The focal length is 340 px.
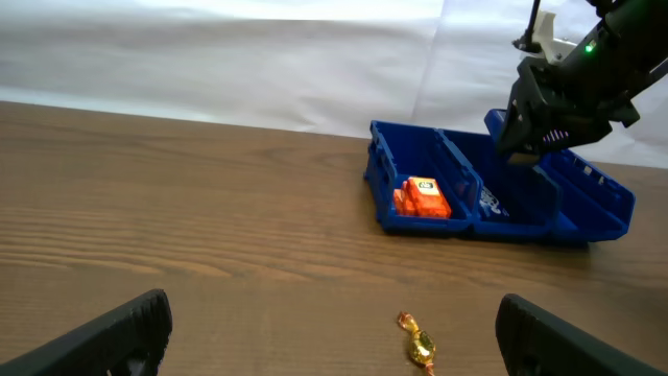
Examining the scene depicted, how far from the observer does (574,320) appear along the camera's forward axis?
324 millimetres

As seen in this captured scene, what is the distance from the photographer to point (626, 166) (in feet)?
2.259

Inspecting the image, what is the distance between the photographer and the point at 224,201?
409 mm

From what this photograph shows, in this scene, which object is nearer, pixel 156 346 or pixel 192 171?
pixel 156 346

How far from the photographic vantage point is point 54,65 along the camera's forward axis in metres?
0.521

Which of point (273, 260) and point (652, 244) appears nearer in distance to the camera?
point (273, 260)

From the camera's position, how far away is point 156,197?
39.5 centimetres

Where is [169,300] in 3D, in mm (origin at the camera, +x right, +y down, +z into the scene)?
(-132, 93, 282)

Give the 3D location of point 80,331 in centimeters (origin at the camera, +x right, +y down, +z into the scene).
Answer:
(-5.3, 3.1, 7.3)

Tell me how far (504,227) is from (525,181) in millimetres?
83

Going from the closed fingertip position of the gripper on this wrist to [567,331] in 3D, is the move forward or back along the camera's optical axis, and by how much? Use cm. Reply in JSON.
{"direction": "back", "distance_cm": 2.6}

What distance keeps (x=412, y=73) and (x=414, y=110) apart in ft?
0.211

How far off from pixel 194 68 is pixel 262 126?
141 millimetres

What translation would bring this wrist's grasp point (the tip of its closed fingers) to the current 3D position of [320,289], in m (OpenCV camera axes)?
(-0.005, 0.058, 0.217)

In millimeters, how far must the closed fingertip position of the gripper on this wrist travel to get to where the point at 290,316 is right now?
204

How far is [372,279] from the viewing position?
334mm

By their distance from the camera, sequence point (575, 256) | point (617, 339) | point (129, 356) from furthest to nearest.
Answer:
1. point (575, 256)
2. point (617, 339)
3. point (129, 356)

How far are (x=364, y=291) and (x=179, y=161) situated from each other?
1.031 ft

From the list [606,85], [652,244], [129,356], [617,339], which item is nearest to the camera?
[129,356]

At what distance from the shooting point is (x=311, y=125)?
599 millimetres

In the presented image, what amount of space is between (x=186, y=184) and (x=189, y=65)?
0.729 ft

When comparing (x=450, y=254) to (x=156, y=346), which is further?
(x=450, y=254)

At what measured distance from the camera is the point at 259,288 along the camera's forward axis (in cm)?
30.5

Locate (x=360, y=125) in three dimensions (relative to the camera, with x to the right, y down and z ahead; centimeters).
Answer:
(6.1, -11.3, 60.4)

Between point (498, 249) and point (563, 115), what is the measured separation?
16.8 centimetres

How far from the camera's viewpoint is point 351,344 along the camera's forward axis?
0.890 feet

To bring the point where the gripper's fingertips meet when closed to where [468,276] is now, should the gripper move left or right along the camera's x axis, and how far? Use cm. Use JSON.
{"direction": "right", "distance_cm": 14.9}
